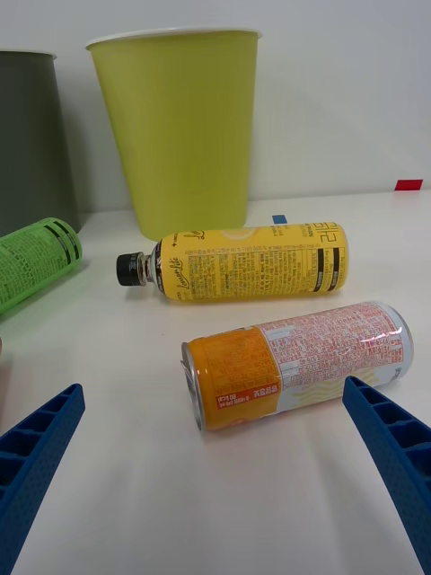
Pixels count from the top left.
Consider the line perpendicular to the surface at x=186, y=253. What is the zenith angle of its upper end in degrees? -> 45 degrees
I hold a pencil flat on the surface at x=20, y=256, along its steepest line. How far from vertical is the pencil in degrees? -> 37 degrees
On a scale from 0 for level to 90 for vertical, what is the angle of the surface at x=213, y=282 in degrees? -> 88 degrees
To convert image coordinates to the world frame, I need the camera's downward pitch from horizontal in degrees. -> 30 degrees
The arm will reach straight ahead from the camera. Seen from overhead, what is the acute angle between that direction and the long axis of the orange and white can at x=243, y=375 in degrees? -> 77 degrees
